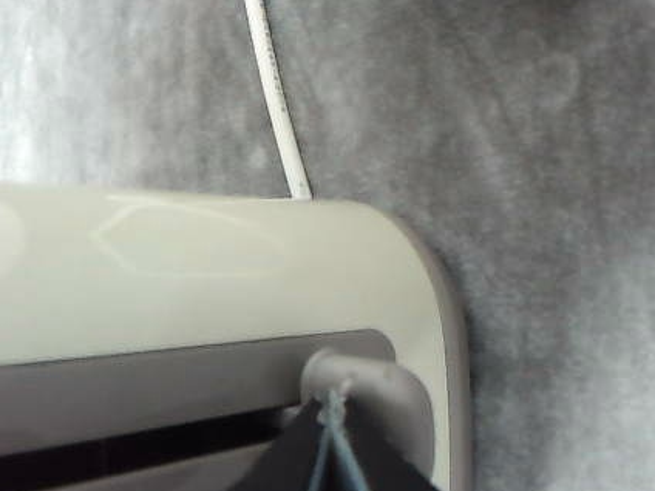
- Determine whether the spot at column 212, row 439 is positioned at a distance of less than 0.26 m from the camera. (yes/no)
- Yes.
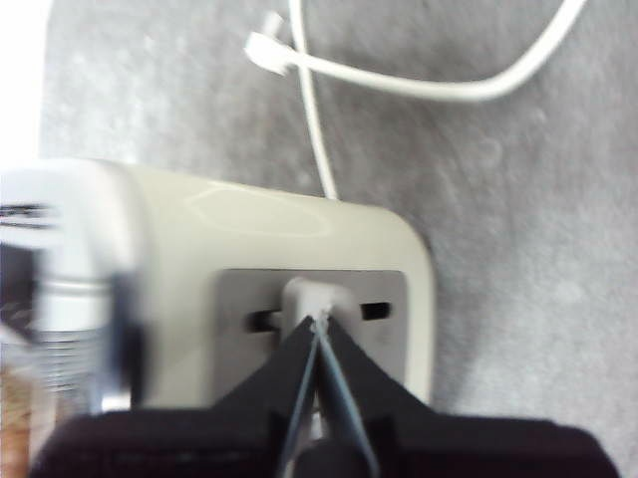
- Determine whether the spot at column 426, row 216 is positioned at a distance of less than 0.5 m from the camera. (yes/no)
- Yes.
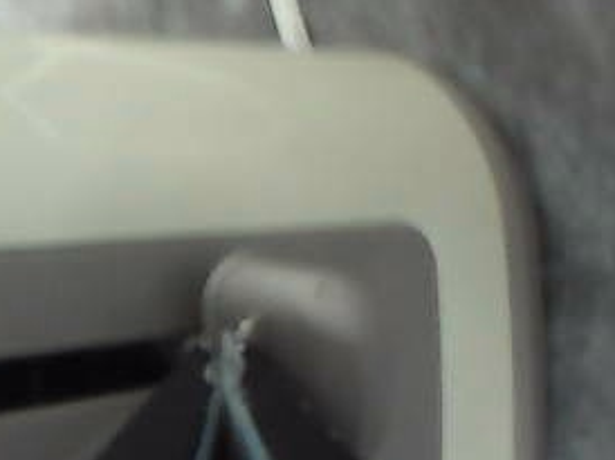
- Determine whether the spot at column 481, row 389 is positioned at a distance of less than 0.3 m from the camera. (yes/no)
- Yes.
